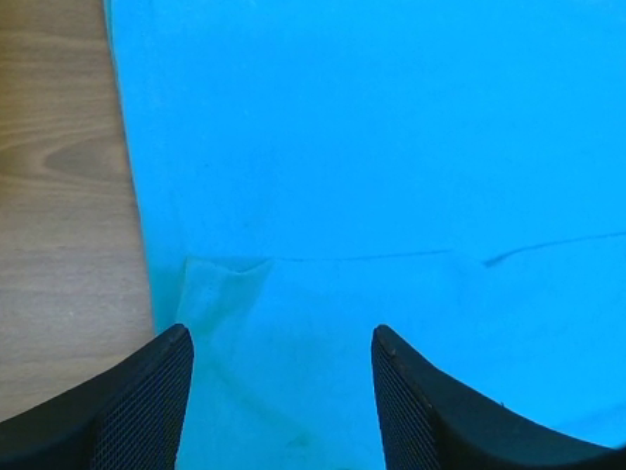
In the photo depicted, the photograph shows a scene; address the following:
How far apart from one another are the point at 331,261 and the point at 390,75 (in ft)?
0.34

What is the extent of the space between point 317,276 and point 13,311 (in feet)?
0.45

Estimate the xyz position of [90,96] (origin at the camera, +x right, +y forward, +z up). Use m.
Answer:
(-0.103, 0.256, 0.064)

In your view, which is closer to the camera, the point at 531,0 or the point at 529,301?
the point at 529,301

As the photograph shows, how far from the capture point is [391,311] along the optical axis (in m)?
0.27

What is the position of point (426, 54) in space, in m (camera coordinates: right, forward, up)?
(0.061, 0.302, 0.097)

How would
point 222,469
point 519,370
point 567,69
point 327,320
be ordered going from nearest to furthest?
point 222,469
point 327,320
point 519,370
point 567,69

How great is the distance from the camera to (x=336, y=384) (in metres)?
0.26

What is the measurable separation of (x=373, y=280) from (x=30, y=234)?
0.523 ft

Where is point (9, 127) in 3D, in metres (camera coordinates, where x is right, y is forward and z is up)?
(-0.136, 0.245, 0.048)

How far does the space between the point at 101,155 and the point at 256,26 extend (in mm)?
101

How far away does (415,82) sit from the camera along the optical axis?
0.30 metres

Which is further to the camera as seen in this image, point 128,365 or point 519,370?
point 519,370

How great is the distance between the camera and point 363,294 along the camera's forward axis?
26.9cm

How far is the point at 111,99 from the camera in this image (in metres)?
0.26

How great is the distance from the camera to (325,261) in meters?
0.27

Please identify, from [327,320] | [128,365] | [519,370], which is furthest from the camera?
[519,370]

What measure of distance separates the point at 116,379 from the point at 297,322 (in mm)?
160

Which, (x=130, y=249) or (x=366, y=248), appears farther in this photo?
(x=366, y=248)

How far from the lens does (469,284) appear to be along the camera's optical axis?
28.3 centimetres

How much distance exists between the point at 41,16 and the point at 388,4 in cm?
17.3

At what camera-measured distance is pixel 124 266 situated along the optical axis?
9.73 inches

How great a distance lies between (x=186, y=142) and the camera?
0.861 feet
